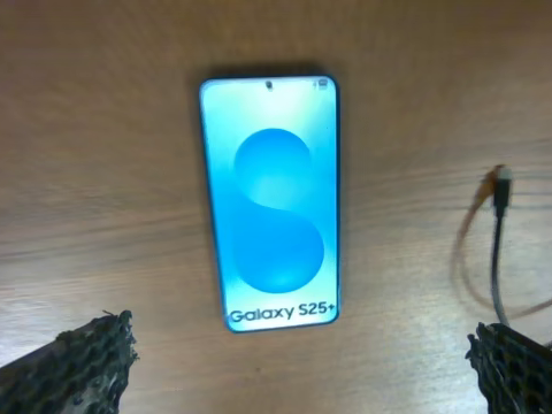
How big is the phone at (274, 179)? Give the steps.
Actual size ~ 15.3 cm
Endpoints: (267, 77), (286, 326)
Size in the image = sqrt((286 - 267)**2 + (326 - 77)**2) = 250 px
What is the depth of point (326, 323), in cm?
24.9
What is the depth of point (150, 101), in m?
0.20
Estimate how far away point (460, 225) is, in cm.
25.0
